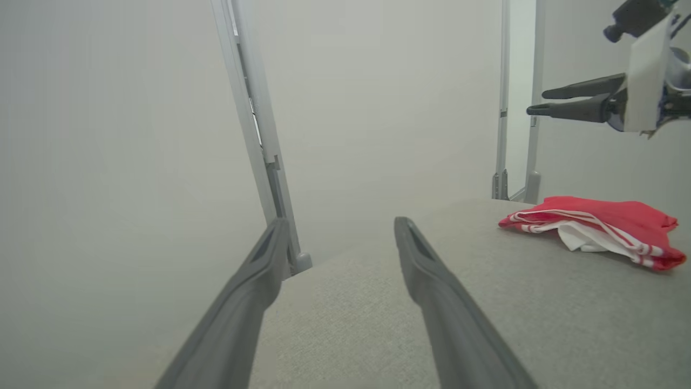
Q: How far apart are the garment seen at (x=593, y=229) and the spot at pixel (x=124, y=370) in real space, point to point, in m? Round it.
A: 0.53 m.
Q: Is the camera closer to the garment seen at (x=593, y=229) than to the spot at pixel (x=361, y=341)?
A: No.
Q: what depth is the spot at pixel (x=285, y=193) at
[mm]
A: 642 mm.
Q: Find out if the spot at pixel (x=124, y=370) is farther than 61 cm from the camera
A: No.
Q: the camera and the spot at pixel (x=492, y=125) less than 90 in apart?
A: Yes.
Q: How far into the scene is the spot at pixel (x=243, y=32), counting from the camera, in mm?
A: 533 mm.
